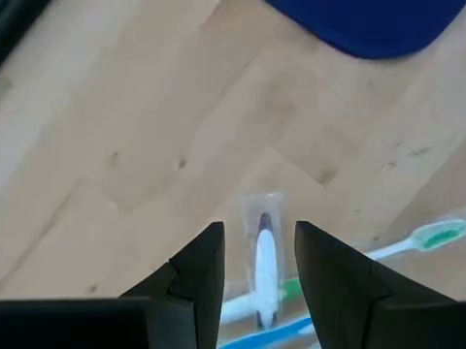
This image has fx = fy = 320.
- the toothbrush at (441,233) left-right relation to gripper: Right.
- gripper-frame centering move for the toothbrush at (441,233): 0.122 meters to the right; 0.043 meters down.
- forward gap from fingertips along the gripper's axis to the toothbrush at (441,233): 0.074 meters.
